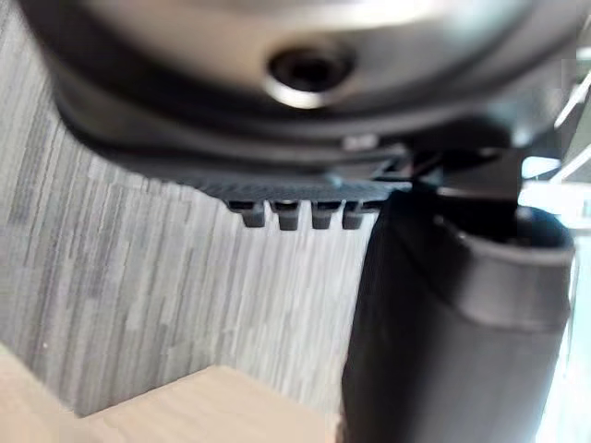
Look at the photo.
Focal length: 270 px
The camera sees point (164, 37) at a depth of 1.6 inches.
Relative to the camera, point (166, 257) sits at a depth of 33.2 inches.
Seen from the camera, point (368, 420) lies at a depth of 2.6 inches.
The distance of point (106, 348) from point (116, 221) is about 13.2 inches.
